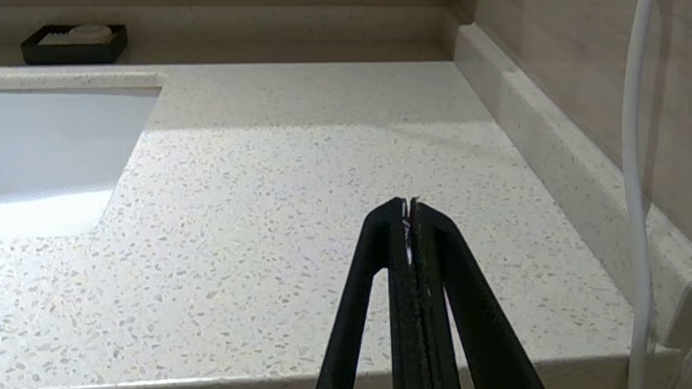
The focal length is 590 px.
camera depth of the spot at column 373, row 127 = 52.1 cm
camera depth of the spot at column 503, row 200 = 41.6 cm
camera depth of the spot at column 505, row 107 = 51.2 cm
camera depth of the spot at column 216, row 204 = 40.8 cm
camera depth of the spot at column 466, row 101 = 57.4 cm
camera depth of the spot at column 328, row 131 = 51.3 cm
